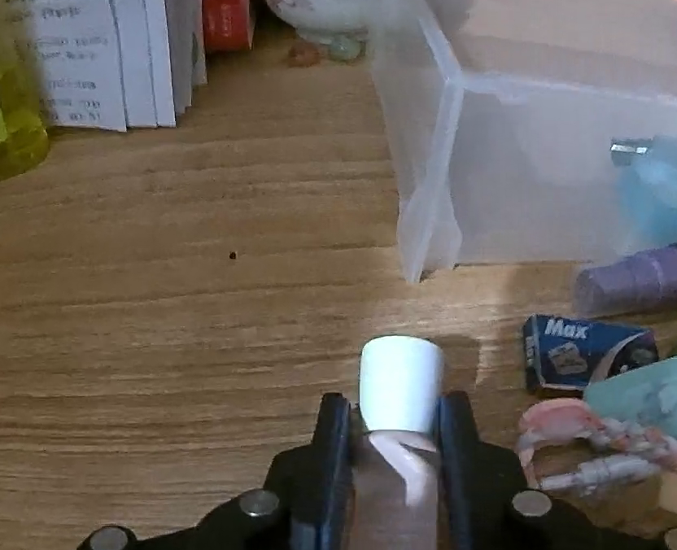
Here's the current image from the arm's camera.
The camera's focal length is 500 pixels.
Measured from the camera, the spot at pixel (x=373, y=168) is 0.210 meters away.
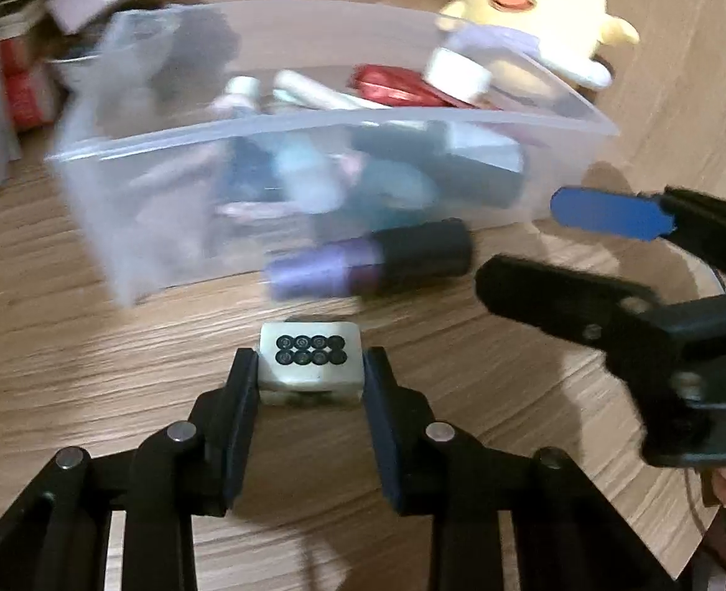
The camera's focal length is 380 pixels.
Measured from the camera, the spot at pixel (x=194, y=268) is 0.138 meters away.
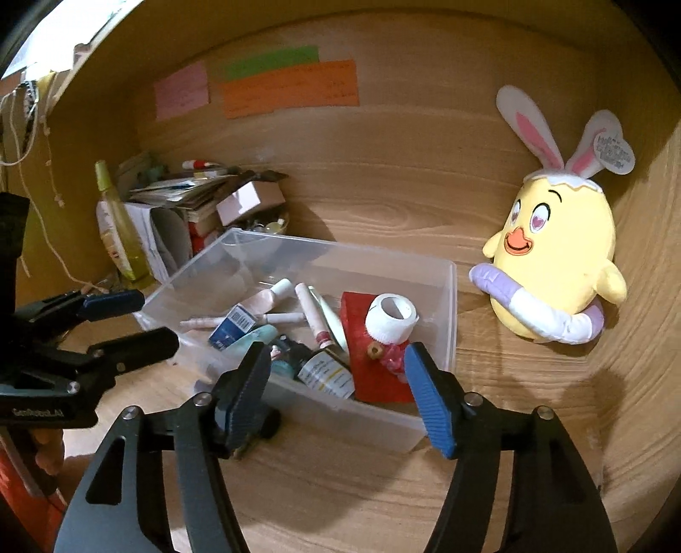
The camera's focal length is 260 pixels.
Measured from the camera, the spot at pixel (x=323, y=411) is 0.153 meters away.
